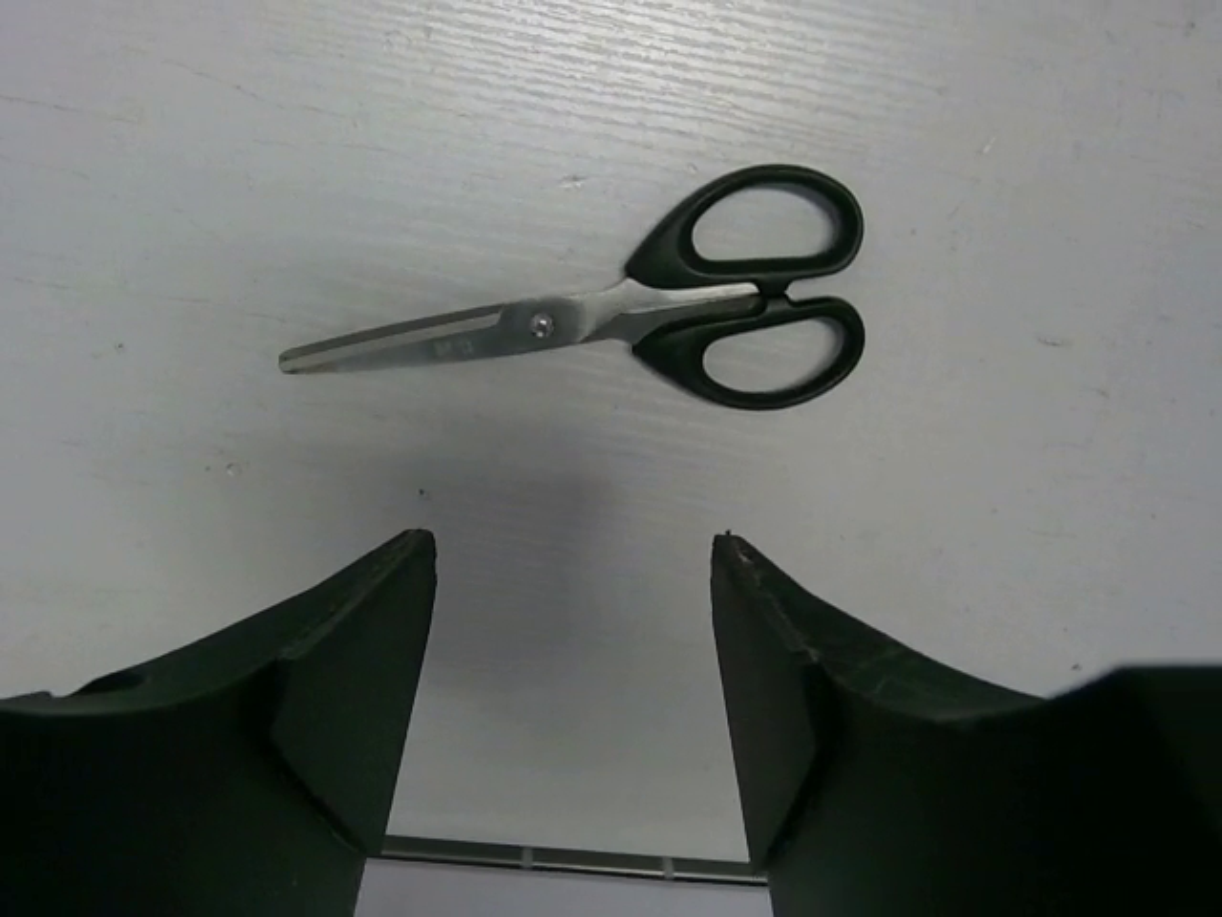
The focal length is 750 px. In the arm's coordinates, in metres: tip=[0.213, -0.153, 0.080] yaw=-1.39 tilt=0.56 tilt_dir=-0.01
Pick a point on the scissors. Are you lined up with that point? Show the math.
Scissors: pixel (676, 300)
Going straight down, the gripper lands at: (550, 444)
Gap right in the picture ≈ 0.034 m
Gap up in the picture ≈ 0.042 m
Picture right, in the arm's axes = (cos(yaw), sin(yaw)) = (cos(-1.39), sin(-1.39)) = (0.180, -0.984)
Picture up, in the arm's axes = (-sin(yaw), cos(yaw)) = (0.984, 0.180)
Move = gap right * picture right + gap up * picture up = 0.034 * (0.180, -0.984) + 0.042 * (0.984, 0.180) = (0.047, -0.026) m
Goal = tip + move = (0.213, -0.153) + (0.047, -0.026) = (0.260, -0.179) m
Length of the move = sqrt(0.047^2 + (-0.026)^2) = 0.054 m
Lined up (within 0.02 m)? 0.054 >= 0.02, so no
